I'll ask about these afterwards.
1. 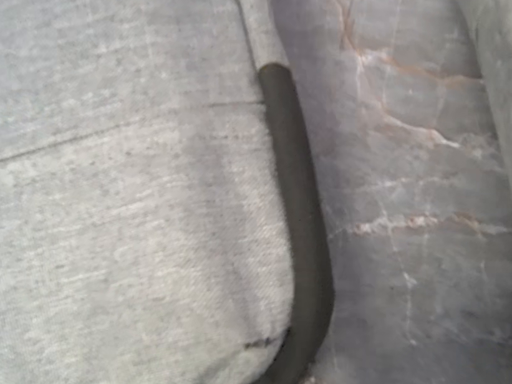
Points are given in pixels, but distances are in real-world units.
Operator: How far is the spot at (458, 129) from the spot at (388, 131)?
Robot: Best guess: 2.1 cm.
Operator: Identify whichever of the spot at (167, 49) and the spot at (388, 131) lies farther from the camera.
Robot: It's the spot at (388, 131).
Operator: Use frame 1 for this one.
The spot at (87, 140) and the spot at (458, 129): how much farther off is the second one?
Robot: Roughly 2.0 cm farther from the camera.
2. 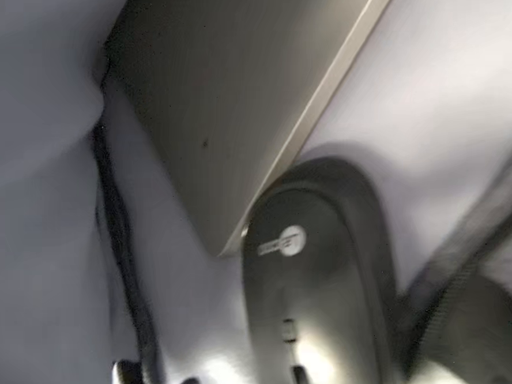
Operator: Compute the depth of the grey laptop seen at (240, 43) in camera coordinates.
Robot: 16.8 cm from the camera.
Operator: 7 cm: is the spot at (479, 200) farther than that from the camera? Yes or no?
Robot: Yes
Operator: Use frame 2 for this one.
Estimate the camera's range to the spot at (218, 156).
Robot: That's 17.9 cm.
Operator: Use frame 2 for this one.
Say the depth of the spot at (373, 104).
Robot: Around 13.7 cm.
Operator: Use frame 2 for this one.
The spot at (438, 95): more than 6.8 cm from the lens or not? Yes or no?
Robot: Yes
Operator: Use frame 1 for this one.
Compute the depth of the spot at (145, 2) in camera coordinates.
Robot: I'd say 11.1 cm.
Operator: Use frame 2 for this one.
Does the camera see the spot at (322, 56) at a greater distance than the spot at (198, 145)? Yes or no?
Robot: No
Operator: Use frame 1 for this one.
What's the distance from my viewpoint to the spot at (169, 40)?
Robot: Roughly 10.9 cm.
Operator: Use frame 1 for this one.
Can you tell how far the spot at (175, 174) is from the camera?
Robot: Close to 10.1 cm.
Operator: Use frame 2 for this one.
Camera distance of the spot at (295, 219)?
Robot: 13.1 cm from the camera.
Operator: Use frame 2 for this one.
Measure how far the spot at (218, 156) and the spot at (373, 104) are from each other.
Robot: I'd say 7.3 cm.
